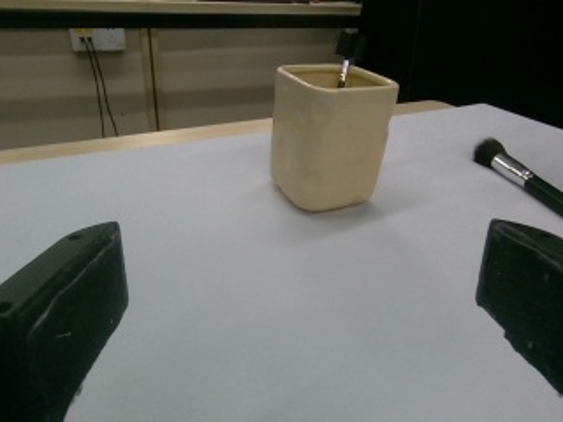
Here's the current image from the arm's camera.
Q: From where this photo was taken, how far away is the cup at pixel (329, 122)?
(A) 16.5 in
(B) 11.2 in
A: B
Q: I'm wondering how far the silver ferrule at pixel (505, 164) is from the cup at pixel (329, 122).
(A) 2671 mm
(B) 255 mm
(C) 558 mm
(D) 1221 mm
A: B
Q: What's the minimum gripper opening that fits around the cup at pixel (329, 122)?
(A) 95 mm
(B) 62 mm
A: A
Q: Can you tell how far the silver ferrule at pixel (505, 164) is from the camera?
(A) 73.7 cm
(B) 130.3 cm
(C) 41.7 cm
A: C
